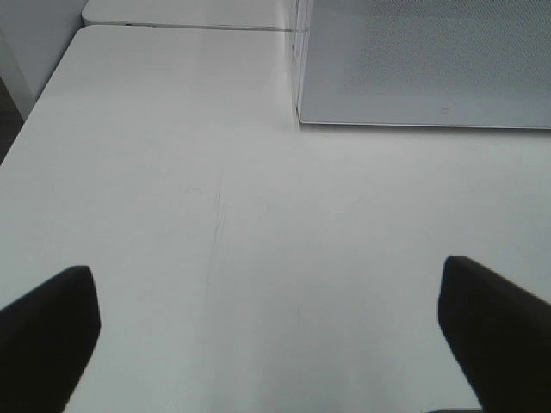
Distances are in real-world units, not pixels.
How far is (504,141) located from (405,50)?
0.188m

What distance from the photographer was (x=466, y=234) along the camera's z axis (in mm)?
435

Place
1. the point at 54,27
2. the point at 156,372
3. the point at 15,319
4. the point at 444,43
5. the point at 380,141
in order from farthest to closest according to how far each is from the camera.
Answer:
1. the point at 54,27
2. the point at 380,141
3. the point at 444,43
4. the point at 156,372
5. the point at 15,319

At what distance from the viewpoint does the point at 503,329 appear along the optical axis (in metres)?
0.094

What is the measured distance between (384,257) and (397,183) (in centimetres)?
10.2

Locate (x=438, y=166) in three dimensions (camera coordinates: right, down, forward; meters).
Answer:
(0.192, -0.025, 0.498)

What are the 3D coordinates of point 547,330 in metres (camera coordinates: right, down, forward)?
(0.052, 0.027, 0.081)

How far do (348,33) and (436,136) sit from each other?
0.615 ft

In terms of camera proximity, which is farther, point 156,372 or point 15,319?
point 156,372

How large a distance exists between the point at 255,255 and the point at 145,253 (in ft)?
0.347

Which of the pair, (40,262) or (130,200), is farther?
(130,200)

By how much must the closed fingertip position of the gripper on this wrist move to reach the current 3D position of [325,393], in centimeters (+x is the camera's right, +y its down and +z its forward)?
(4.0, 12.8, 21.1)

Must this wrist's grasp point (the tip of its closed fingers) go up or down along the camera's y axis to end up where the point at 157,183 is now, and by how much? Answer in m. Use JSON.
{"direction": "up", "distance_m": 0.036}

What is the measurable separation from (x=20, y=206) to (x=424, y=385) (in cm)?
42.1

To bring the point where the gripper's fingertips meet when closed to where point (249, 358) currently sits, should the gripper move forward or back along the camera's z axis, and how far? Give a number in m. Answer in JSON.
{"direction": "forward", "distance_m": 0.227}

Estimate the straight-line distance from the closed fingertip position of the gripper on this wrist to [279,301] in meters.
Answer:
0.270

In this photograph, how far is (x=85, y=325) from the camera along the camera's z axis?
4.45 inches

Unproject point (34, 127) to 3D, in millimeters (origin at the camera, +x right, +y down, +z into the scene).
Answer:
(-295, -74, 530)

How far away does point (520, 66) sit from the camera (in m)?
0.467

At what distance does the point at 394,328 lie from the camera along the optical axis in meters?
0.369

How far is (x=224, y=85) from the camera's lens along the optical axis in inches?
23.46

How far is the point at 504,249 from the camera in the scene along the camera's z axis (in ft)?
1.389

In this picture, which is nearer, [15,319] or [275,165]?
[15,319]

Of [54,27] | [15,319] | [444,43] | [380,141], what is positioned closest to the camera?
[15,319]

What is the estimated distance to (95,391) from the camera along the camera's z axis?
1.079 feet

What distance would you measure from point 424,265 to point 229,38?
465 millimetres

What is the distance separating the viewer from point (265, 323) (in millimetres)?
368
